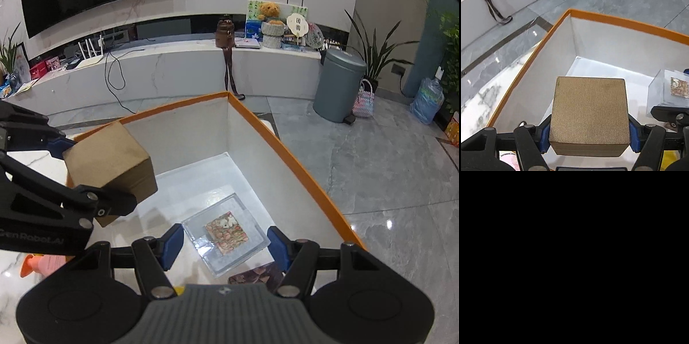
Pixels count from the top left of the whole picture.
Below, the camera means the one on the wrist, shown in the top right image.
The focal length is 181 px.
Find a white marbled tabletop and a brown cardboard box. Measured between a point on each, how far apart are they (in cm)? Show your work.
White marbled tabletop: pixel (483, 105), depth: about 28.8 cm
Brown cardboard box: pixel (589, 114), depth: about 12.6 cm
Offset across the image: about 20.0 cm
Depth offset = 28.8 - 12.6 = 16.2 cm
Straight-line distance = sqrt(offset across the image^2 + depth offset^2) = sqrt(20.0^2 + 16.2^2) = 25.7 cm
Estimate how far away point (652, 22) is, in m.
1.03
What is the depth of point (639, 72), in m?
0.30
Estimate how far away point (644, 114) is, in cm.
26.1
